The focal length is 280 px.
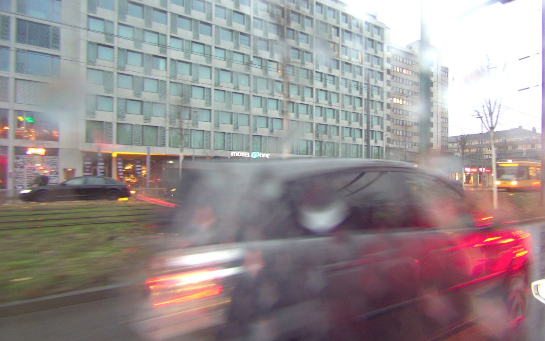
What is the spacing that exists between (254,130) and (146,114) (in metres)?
14.5

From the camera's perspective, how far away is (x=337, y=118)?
4919cm

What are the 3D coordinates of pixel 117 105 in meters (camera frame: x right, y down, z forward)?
(-18.18, -7.45, 32.46)

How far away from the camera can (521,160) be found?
92.6 feet

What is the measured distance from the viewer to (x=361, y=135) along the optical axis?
52199mm

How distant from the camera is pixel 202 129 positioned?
1479 inches

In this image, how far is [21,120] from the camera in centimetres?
2990

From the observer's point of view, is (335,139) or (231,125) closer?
(231,125)

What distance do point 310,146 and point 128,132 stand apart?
2683 centimetres

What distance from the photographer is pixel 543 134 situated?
1372cm

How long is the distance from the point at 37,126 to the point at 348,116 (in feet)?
143

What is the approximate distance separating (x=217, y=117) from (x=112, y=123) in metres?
12.6

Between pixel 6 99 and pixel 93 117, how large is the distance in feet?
26.8

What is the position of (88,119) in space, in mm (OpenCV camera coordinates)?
(-20808, -5751, 31334)

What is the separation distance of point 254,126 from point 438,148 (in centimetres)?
5789

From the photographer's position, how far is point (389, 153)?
2133 inches

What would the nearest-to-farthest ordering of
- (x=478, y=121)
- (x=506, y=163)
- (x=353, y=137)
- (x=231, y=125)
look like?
(x=478, y=121) < (x=506, y=163) < (x=231, y=125) < (x=353, y=137)

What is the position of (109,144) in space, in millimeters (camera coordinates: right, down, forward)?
(-18835, -3111, 31921)

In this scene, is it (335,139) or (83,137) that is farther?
(335,139)

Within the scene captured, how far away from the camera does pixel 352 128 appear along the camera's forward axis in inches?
2007

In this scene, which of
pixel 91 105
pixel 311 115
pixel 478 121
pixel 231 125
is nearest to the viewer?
pixel 478 121

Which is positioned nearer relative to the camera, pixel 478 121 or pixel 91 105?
pixel 478 121

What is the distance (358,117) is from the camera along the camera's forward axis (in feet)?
170
